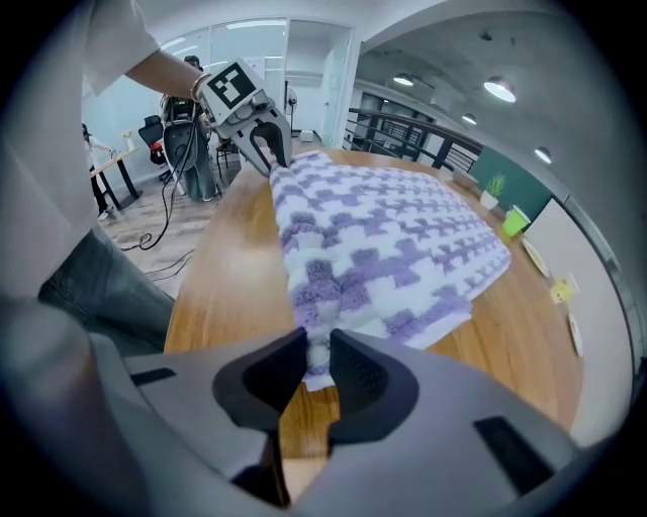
### Work out how far the surface at column 448, row 274 is from the camera's viewpoint. In centimetres, please.
roughly 15.3 cm

### I want to know how far the surface at column 436, row 347 is from the camera. In centimetres, please.
roughly 10.9 cm

### Now find how far the surface at column 217, row 263 is from the surface at column 378, row 236. In centimetres, please.
roughly 18.0 cm

### Quick one: depth of the surface at column 217, row 263 (centimetres)?
roughly 13.4 cm

### the surface at column 378, row 236 or the surface at column 308, row 323 nearer to camera
the surface at column 308, row 323

### The surface at column 423, row 302 and the surface at column 434, row 209: which one is nearer to the camera?
the surface at column 423, row 302

### I need the actual distance from the surface at column 423, row 302 to the surface at column 436, row 347, not the on-screen one. In centimetres, please.
roughly 4.5 cm

